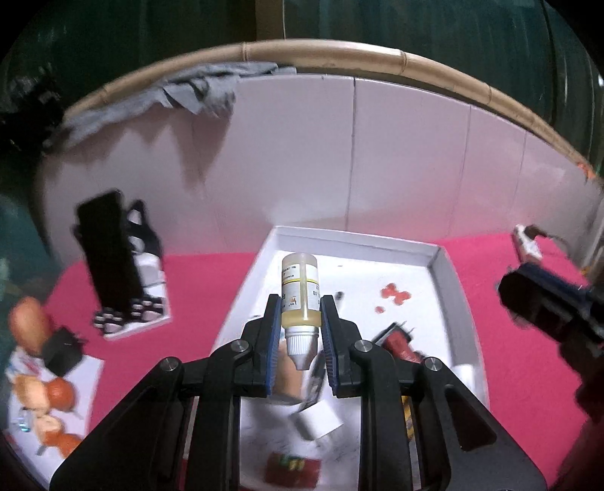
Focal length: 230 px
Operator: Not the pixel distance, the real one: how far is pixel (329,224) from pixel (138,125)? Tell me briefly.
Robot: The distance from pixel (329,224) to pixel (138,125) is 30.1 centimeters.
Operator: depth of pixel (179,130)
Tell me briefly.
Robot: Measured from the camera, pixel (179,130) is 23.0 centimeters away.
Operator: Depth to pixel (329,224), please. Tell me briefly.
Robot: The camera sees pixel (329,224) at a depth of 33.5 centimeters.
Operator: What's the depth of pixel (173,338) in this frame? Tell me briefly.
Robot: Measured from the camera, pixel (173,338) is 22.4 centimeters away.
Operator: I'd like the distance from the camera to pixel (330,98). Tell me briefly.
Robot: The camera's distance to pixel (330,98) comes out to 23.1 centimeters.
Operator: Give me the range from the camera to pixel (429,106). Tell me briefly.
Robot: The camera depth at pixel (429,106) is 23.7 centimeters.
Operator: Report the depth value at pixel (138,125). Use a full sentence.
Robot: Seen from the camera, pixel (138,125) lies at a depth of 21.3 centimeters.
Operator: Where along the depth axis is pixel (352,182), counting from the camera? Tell me briefly.
Robot: The z-distance from the camera to pixel (352,182) is 29.9 centimeters.
